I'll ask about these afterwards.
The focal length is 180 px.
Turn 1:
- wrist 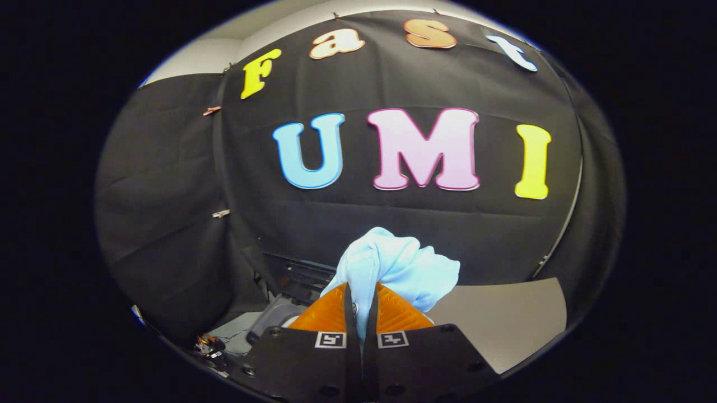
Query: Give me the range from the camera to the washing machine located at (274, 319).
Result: About 46.7 cm
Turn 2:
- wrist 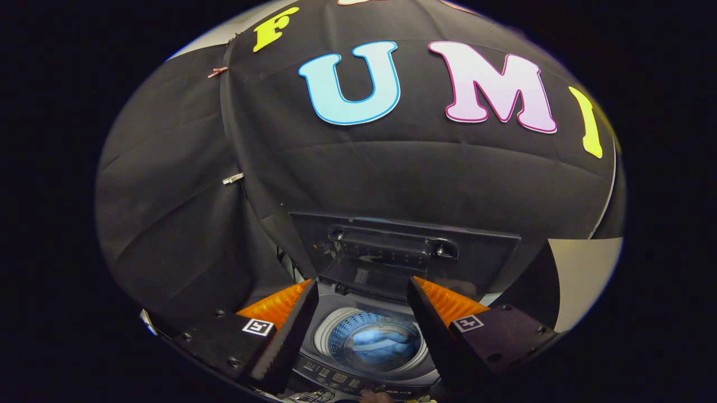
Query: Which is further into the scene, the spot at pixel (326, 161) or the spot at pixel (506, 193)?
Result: The spot at pixel (326, 161)
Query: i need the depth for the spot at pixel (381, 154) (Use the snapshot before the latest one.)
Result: About 57.9 cm
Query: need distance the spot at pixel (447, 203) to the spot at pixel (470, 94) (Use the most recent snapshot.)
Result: About 37.6 cm
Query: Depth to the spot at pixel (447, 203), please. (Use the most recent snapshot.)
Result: About 52.2 cm
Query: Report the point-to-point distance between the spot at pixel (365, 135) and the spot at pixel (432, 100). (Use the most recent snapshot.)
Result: About 22.3 cm
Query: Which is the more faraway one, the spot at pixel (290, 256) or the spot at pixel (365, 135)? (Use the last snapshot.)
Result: The spot at pixel (290, 256)
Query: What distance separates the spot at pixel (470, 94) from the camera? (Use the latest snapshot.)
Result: About 31.5 cm
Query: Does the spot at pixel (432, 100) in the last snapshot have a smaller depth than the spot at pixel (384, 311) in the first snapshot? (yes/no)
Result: No
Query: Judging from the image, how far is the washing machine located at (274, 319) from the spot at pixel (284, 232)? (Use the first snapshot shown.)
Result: About 49.2 cm
